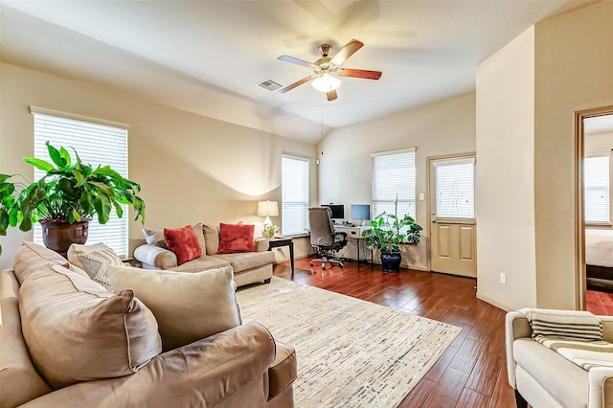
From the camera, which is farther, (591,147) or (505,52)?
(591,147)

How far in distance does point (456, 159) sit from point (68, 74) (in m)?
5.55

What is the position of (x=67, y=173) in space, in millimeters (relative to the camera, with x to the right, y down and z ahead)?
(-2224, -281, 2488)

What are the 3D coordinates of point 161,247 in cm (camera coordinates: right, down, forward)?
(-195, 59, 359)

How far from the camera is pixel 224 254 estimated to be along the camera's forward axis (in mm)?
4105

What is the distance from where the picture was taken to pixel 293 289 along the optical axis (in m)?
3.89

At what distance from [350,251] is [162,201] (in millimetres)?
3812

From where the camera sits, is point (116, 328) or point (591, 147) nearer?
point (116, 328)

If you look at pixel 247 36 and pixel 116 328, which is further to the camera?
pixel 247 36

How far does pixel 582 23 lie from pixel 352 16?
211 centimetres

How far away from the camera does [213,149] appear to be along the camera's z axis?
181 inches

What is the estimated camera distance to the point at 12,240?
284cm

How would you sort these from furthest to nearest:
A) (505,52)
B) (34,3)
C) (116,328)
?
(505,52)
(34,3)
(116,328)

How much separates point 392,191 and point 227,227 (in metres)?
3.25

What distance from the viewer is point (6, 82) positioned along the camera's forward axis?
279cm

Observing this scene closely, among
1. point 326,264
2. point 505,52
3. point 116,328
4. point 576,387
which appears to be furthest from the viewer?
point 326,264

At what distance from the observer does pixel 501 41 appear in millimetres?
2932

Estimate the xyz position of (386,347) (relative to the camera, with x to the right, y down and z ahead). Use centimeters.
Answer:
(70, 125, 234)

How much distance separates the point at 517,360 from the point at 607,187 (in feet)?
17.7

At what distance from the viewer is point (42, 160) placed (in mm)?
2756

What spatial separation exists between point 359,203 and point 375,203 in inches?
14.5

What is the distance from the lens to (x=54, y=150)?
250 cm

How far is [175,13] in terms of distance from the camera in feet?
7.93
